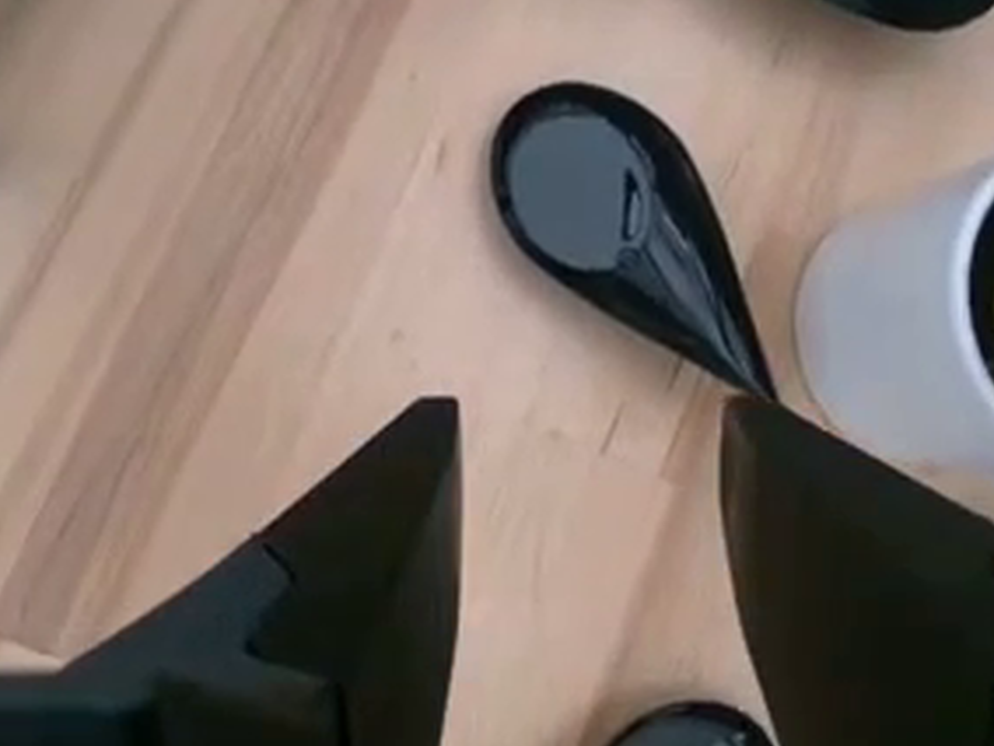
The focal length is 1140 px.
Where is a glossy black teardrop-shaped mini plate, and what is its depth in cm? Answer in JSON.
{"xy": [607, 211], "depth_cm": 28.3}
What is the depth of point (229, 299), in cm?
27.2
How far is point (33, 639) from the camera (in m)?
0.252
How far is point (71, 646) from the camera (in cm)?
25.3
